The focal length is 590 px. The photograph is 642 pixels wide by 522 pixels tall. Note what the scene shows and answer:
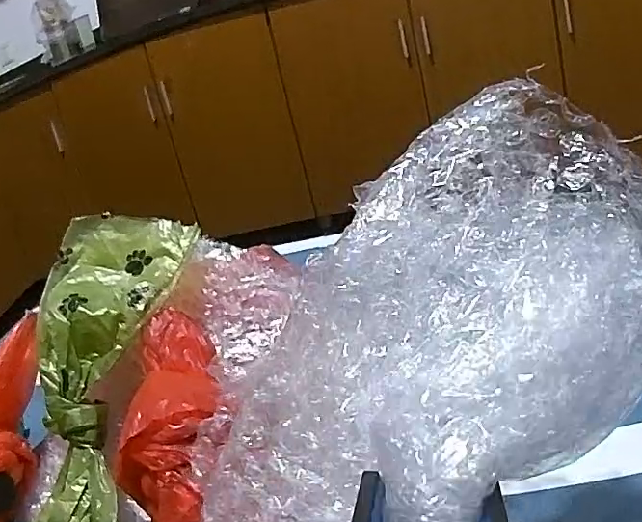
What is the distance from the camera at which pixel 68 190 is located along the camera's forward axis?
186.4cm

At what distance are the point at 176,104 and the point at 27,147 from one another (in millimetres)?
590

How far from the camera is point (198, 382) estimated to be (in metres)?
0.236

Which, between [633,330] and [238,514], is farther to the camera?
[238,514]

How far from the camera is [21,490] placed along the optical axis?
0.252 metres

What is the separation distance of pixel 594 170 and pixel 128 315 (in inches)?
8.22

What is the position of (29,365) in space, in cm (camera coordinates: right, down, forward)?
(-16.4, 5.1, 29.8)

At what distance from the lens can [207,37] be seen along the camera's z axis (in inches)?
62.08

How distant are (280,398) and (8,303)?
6.790ft

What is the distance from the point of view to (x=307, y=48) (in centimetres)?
154.4

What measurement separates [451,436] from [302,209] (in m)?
1.668

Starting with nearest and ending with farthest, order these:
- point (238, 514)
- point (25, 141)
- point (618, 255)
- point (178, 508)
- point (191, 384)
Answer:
1. point (618, 255)
2. point (238, 514)
3. point (178, 508)
4. point (191, 384)
5. point (25, 141)

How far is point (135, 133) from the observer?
5.698ft

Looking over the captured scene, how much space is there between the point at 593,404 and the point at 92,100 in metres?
1.863

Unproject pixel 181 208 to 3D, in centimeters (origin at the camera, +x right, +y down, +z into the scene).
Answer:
(-43.7, -16.8, 182.6)

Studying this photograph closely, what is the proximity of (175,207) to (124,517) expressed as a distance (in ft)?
5.470

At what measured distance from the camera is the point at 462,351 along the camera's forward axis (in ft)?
0.388

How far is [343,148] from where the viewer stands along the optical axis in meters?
1.653

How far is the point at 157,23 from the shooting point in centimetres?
159.3

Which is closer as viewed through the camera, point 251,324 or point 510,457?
point 510,457

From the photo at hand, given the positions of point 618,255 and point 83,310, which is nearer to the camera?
point 618,255

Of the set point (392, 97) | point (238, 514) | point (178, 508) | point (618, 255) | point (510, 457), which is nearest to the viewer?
point (510, 457)

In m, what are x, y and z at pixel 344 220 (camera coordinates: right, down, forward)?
(0.069, -0.121, 1.783)
